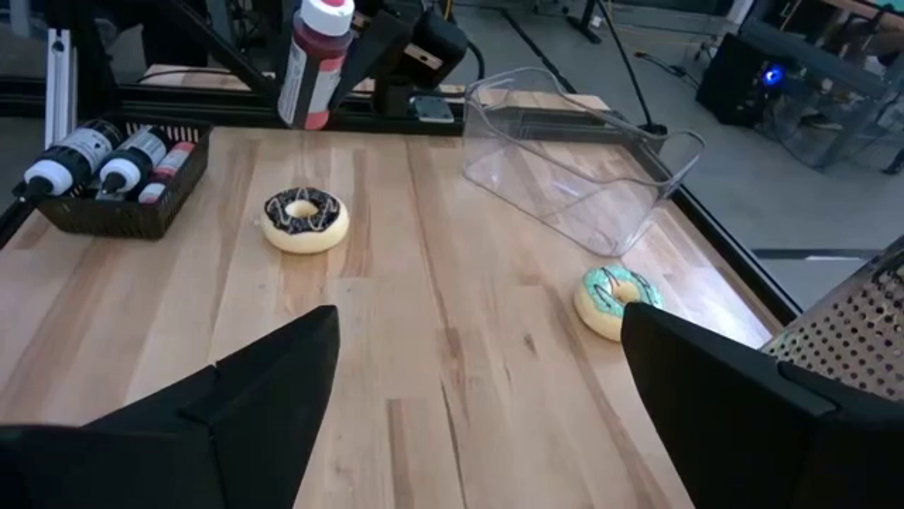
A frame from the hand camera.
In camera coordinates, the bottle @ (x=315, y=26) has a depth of 25.5 centimetres.
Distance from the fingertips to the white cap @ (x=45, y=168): 44.4 centimetres.
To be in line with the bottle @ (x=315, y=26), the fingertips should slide 8.7 centimetres left.
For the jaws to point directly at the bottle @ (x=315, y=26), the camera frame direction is up.
